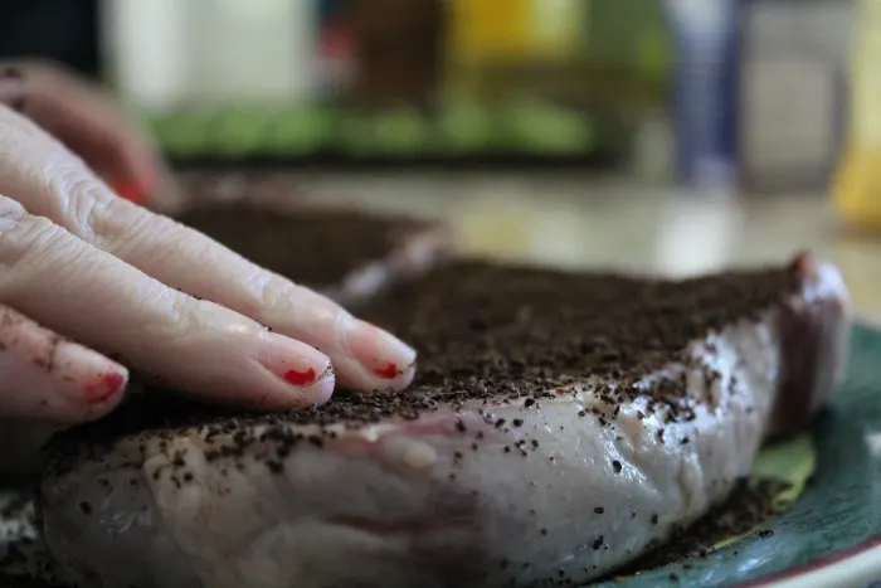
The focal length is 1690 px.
- I'd like the distance from the camera to the coffee crusted steak at pixel (322, 242). [cm]
- Around 46.6 cm.
